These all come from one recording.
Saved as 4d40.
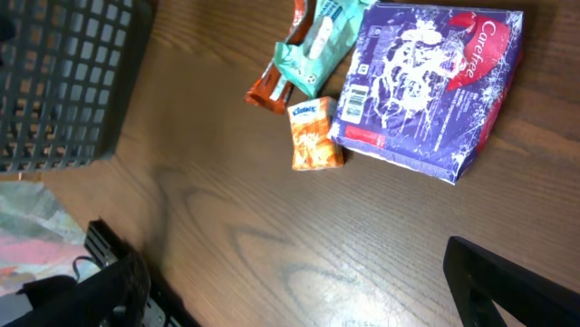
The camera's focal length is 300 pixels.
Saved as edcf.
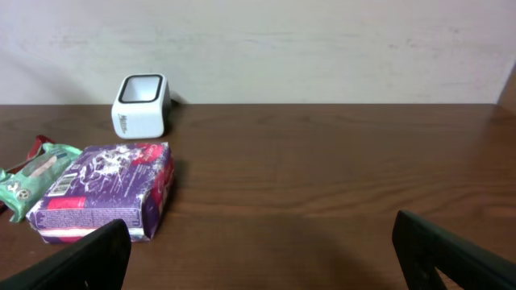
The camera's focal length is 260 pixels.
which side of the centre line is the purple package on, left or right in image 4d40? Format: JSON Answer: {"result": "right"}
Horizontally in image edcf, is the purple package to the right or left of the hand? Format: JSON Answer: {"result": "left"}
